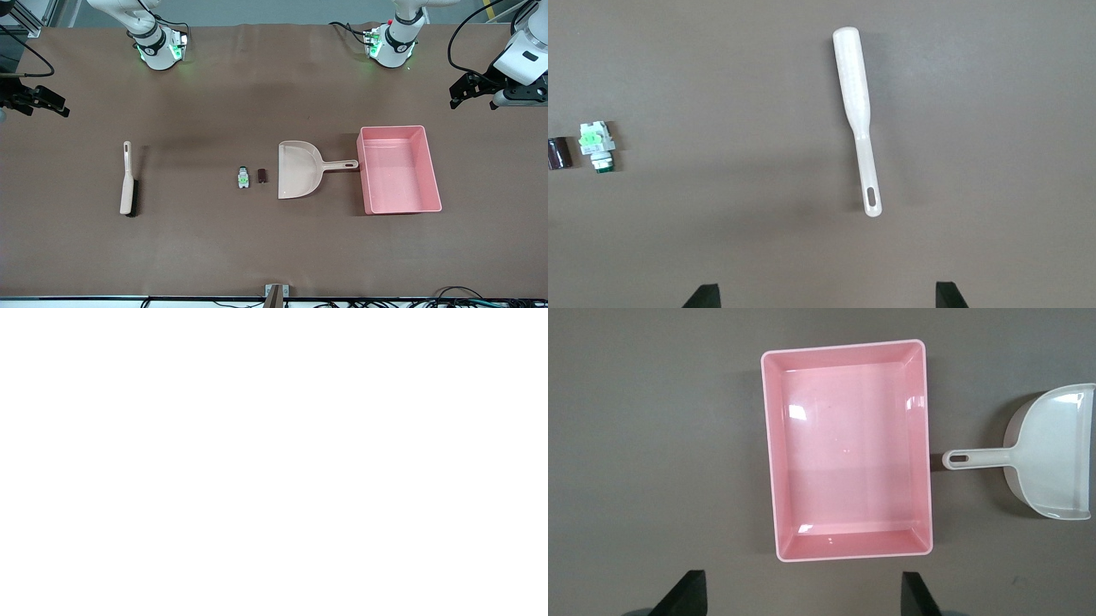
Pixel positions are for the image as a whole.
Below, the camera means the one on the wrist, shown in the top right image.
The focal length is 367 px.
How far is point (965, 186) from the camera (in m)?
0.595
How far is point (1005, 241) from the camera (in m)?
0.607
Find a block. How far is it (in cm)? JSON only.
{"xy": [558, 154], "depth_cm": 59.5}
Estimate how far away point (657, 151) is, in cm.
60.5
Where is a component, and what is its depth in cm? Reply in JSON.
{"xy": [595, 146], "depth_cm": 57.8}
